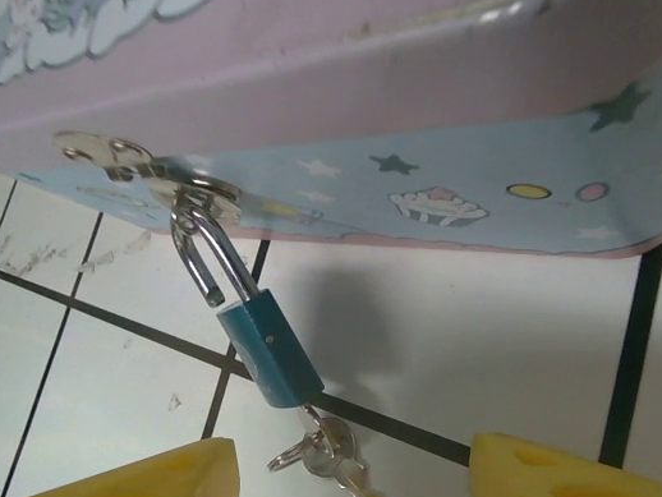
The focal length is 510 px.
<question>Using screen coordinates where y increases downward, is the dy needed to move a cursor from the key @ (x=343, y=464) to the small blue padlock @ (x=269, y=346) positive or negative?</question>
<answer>negative</answer>
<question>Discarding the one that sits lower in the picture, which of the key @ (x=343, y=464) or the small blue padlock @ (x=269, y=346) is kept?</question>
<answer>the small blue padlock</answer>
